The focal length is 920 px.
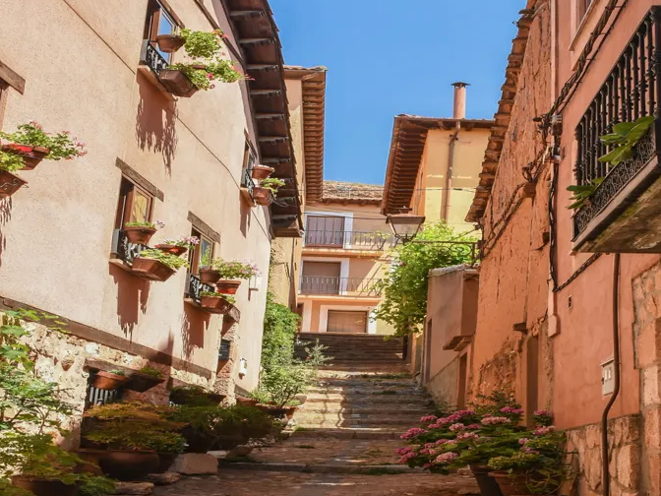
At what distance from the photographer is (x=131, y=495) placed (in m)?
9.47

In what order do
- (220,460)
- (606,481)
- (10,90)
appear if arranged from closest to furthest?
(606,481) < (10,90) < (220,460)

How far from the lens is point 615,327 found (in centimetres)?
671

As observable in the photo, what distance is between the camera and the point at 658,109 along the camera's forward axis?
4534 millimetres

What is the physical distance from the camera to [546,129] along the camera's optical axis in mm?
9837

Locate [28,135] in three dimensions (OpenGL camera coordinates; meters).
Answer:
(-2.52, 0.94, -7.83)

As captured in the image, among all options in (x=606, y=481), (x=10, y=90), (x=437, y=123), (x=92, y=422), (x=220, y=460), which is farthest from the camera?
(x=437, y=123)

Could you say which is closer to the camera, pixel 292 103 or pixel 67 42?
pixel 67 42

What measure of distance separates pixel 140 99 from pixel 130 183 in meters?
1.01

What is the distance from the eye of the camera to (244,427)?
12258mm

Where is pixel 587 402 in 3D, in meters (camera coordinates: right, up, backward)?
(2.17, -1.30, -7.62)

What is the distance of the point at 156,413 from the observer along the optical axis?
10170 mm

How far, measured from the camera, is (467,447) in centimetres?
894

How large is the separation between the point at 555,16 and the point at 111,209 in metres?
5.34

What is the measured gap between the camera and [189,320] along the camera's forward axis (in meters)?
13.4

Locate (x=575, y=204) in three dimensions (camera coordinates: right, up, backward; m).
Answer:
(1.67, 0.30, -6.18)

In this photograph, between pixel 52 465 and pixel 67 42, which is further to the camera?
pixel 67 42

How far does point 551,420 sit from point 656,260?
335 cm

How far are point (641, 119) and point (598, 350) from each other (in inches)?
121

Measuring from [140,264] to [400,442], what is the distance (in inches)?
251

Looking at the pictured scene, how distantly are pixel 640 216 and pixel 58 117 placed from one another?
5.91 meters

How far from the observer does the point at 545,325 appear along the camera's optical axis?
9.60 metres
